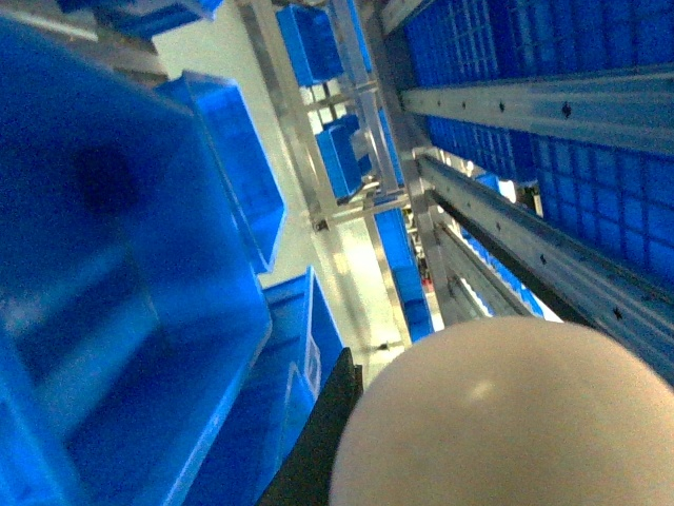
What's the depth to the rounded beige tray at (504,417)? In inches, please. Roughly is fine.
3 inches
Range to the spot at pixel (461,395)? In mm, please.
80 millimetres
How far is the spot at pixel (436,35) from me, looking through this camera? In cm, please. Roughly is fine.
72 centimetres
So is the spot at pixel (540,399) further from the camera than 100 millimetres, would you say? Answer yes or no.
no
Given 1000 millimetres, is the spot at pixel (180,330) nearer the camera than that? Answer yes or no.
yes
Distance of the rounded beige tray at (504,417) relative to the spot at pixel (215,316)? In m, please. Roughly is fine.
0.59 metres
